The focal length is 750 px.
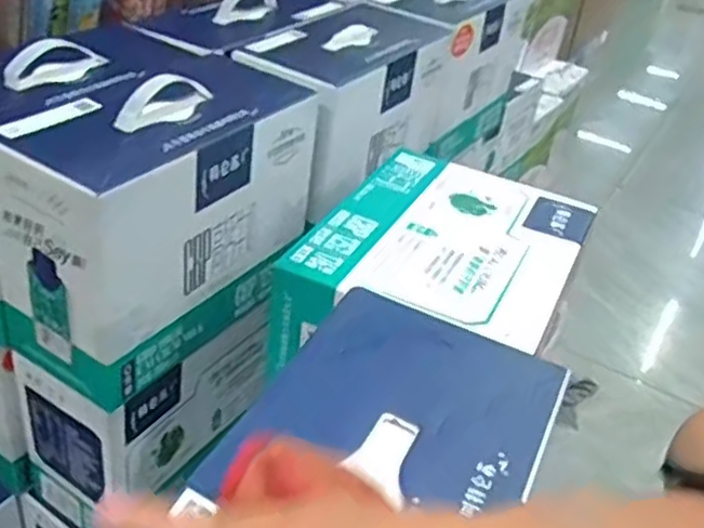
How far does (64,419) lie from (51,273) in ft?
0.54

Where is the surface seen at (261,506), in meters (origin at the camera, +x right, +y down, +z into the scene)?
(-0.034, 0.091, 0.281)

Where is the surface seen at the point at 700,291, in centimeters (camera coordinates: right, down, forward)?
(70.5, 5.6, 156.0)

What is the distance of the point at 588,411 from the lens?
4.151ft

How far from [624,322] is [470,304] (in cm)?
108.2

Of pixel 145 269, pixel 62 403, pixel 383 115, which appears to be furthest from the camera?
pixel 383 115

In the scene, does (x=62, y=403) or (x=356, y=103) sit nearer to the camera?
(x=62, y=403)

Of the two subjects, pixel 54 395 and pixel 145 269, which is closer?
pixel 145 269

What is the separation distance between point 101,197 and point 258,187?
0.19 metres

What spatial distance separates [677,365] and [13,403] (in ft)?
3.77

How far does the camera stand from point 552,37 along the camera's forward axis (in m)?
1.91

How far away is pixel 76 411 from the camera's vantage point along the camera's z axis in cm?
64.6

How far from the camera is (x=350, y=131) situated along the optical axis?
0.79 metres

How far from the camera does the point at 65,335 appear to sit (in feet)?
1.97

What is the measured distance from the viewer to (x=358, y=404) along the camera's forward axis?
36.8 centimetres

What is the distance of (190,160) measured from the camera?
0.58 m

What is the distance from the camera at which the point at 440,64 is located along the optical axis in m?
0.92

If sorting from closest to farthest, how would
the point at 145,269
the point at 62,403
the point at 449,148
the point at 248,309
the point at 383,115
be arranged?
1. the point at 145,269
2. the point at 62,403
3. the point at 248,309
4. the point at 383,115
5. the point at 449,148

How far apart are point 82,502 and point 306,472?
20.52 inches

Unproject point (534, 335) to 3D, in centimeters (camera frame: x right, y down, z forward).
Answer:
(12.8, 5.1, 53.6)

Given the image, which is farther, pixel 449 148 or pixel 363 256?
pixel 449 148

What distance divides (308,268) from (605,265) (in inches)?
45.79

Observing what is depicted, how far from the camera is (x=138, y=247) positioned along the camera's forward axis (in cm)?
55.8
